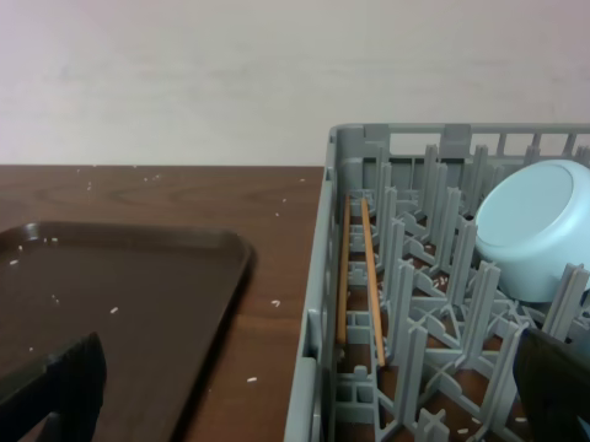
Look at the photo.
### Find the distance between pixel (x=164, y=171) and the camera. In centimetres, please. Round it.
64 cm

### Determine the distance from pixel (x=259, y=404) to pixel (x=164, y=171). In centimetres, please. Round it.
46 cm

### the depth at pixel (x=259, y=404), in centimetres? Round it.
28 cm

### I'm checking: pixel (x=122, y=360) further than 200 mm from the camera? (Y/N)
Y

